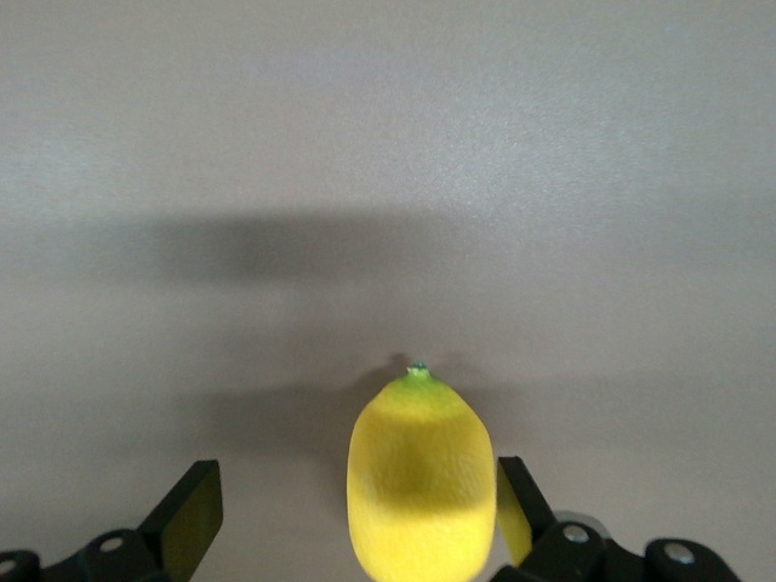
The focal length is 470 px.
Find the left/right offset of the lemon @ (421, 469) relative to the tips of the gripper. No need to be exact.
For the lemon @ (421, 469): 2 centimetres to the right.
